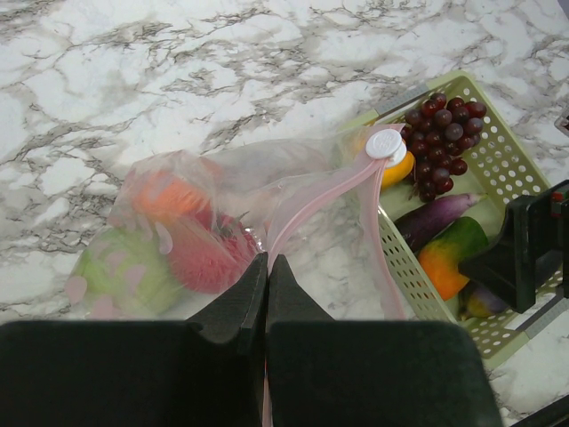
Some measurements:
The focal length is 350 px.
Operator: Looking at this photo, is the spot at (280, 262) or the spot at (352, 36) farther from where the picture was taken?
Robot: the spot at (352, 36)
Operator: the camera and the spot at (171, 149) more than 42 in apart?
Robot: no
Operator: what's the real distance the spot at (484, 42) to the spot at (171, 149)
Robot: 20.8 in
